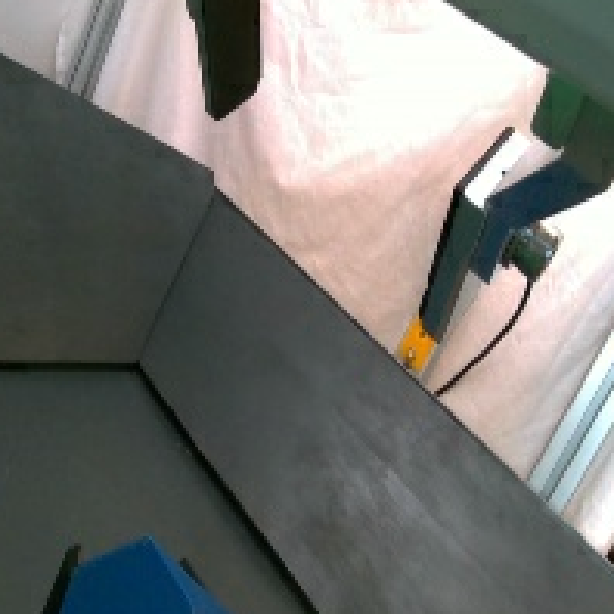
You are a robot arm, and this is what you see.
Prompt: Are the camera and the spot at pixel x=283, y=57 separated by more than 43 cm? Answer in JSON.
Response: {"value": true}

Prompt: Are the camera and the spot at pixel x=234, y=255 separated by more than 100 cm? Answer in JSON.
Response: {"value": false}

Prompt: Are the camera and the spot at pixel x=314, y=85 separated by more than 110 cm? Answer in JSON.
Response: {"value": false}

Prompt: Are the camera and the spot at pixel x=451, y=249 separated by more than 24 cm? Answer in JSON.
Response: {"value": false}

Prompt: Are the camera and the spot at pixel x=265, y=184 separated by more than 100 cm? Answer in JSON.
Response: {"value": false}

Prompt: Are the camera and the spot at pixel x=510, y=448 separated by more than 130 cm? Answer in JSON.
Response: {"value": false}

